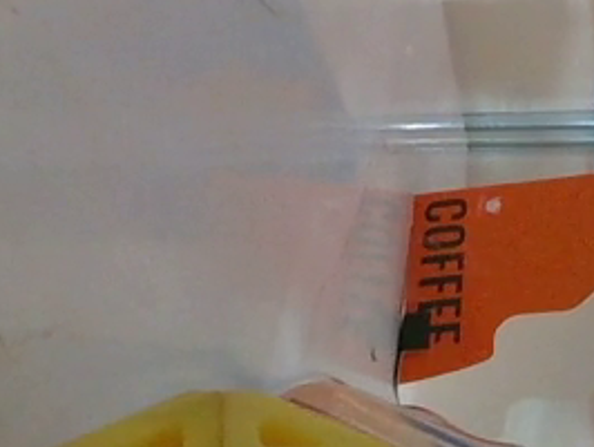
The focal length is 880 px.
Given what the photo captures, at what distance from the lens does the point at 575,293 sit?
0.457m

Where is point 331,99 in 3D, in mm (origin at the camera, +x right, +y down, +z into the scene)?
(13, -47, 329)

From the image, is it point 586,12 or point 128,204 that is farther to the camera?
point 586,12

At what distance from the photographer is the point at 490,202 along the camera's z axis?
51.2 cm

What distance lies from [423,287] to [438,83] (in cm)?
24.6

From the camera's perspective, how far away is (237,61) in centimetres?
22.4

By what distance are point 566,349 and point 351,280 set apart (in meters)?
0.154

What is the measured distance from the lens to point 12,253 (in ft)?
0.416

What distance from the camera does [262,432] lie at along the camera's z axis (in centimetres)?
8.4

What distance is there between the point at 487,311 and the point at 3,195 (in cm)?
37.5

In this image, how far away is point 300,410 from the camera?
8.8 centimetres

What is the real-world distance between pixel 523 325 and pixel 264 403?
0.386 m

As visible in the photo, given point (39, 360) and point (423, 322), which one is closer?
point (39, 360)

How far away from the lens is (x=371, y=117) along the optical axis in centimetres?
41.2

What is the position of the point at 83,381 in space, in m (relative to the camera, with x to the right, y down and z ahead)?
(-0.036, 0.026, 0.150)

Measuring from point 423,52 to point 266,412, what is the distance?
53.4cm

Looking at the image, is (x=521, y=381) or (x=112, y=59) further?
(x=521, y=381)

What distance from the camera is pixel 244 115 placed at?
22.9 cm

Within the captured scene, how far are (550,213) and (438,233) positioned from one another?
61 millimetres

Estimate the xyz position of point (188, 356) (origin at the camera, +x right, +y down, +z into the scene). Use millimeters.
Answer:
(-24, 29, 197)

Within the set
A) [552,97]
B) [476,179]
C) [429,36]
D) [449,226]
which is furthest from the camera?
[476,179]

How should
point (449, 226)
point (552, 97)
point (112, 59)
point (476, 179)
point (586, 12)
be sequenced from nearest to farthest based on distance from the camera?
1. point (112, 59)
2. point (449, 226)
3. point (586, 12)
4. point (552, 97)
5. point (476, 179)

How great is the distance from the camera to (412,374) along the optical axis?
18.33 inches
